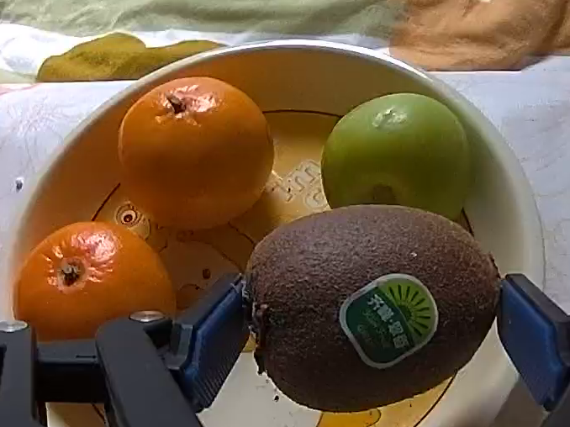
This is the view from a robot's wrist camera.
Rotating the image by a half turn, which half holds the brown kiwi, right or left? left
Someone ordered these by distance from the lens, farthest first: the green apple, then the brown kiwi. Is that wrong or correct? correct
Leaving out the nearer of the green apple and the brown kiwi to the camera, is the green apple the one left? yes
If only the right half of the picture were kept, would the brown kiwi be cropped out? no
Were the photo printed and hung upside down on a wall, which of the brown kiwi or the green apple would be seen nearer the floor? the green apple
